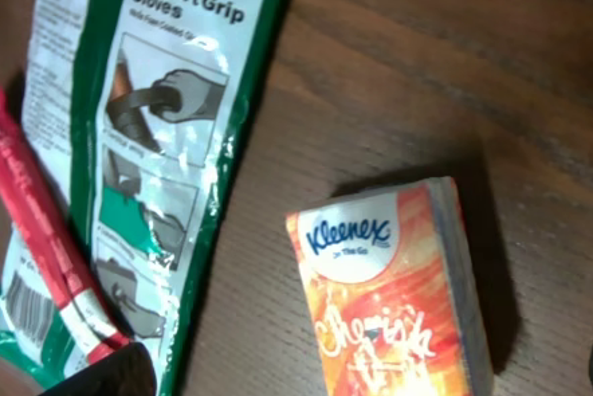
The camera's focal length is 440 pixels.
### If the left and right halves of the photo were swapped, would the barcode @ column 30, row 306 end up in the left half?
no

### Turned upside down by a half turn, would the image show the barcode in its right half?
yes

